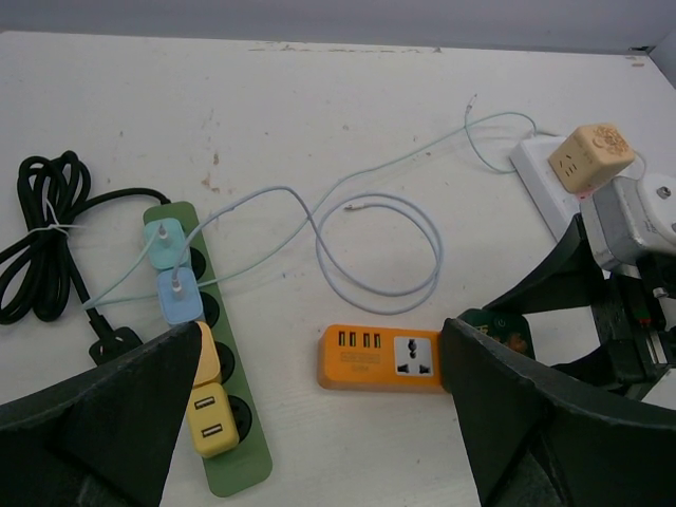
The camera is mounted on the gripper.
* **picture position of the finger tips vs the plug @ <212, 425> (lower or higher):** higher
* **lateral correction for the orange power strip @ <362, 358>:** right
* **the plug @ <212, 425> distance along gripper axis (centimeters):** 1.2
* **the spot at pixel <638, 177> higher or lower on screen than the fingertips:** higher
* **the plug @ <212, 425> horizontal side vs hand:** left
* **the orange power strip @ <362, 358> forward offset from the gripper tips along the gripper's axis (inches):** 3.3
